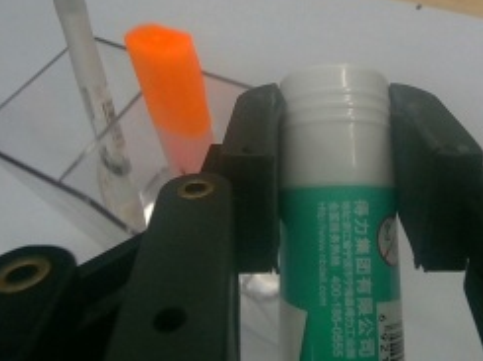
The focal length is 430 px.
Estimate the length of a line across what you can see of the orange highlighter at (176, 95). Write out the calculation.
True size: about 2.2 cm
Edges: (148, 105), (204, 87)
Apparent size = sqrt((204 - 148)^2 + (105 - 87)^2) = 59 px
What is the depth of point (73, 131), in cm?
18.8
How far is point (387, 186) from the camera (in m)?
0.093
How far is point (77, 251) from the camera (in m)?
0.232
